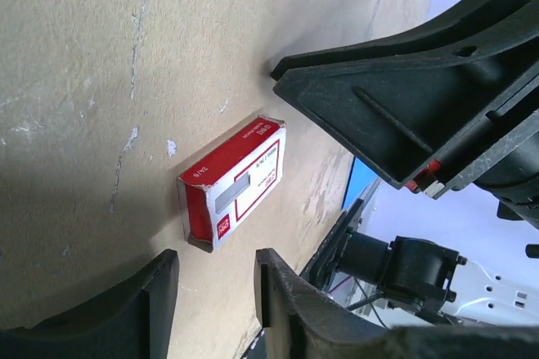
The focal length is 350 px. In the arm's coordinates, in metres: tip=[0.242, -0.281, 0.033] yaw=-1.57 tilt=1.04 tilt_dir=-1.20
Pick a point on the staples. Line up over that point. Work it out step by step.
Staples: at (235, 181)
Going straight down, the gripper lands at: (174, 237)
Error right in the picture ≈ 0.024 m
Error up in the picture ≈ 0.023 m
Picture right, in the arm's axes = (cos(yaw), sin(yaw)) = (cos(-1.57), sin(-1.57)) = (0.001, -1.000)
Picture up, in the arm's axes = (-sin(yaw), cos(yaw)) = (1.000, 0.001)
Move = error right · picture right + error up · picture up = 0.024 · (0.001, -1.000) + 0.023 · (1.000, 0.001) = (0.023, -0.024) m
New position = tip + move = (0.242, -0.281) + (0.023, -0.024) = (0.265, -0.305) m
Distance to move = √(0.023² + (-0.024)²) = 0.033 m
Already lined up (within 0.02 m)? 0.033 ≥ 0.02, so no
